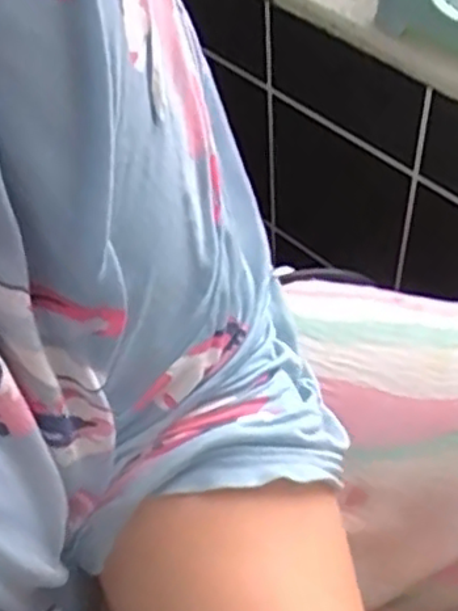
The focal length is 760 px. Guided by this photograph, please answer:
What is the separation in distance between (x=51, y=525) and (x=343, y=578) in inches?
4.25

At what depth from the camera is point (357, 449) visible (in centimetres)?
32.6

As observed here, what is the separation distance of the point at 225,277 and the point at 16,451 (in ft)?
0.31

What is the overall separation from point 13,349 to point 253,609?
0.383 feet

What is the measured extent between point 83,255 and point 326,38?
37.6 centimetres

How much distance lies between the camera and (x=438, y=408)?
319 millimetres

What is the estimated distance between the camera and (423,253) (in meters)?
0.58

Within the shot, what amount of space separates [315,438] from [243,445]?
36 mm

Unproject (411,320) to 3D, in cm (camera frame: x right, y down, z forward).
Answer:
(8.7, 0.7, 35.8)

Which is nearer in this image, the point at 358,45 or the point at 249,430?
the point at 249,430

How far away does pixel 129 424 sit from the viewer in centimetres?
26.4

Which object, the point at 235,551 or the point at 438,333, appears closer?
the point at 235,551

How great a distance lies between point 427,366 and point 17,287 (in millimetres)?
195

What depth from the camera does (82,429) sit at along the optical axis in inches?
9.62

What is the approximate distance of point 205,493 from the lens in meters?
0.27

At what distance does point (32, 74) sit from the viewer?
183mm

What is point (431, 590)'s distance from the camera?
0.31 metres

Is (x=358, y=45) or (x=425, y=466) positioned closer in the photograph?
(x=425, y=466)

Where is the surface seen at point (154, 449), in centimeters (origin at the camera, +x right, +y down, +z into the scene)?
(-2.7, 5.2, 27.4)

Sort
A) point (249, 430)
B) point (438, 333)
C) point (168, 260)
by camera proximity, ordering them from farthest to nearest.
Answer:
point (438, 333), point (249, 430), point (168, 260)

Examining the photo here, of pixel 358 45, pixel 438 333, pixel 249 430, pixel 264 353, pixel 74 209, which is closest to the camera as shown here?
pixel 74 209

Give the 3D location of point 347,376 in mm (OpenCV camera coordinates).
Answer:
(53, 32, 336)

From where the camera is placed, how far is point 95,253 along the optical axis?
20.9 centimetres
